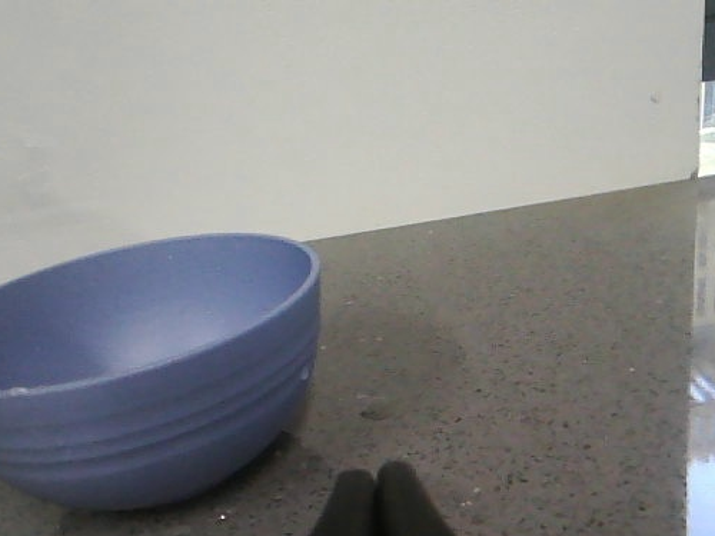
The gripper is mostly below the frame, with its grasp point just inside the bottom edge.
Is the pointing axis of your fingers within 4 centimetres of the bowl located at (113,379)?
nope
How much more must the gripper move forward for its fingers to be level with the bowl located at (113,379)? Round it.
Roughly 8 centimetres.
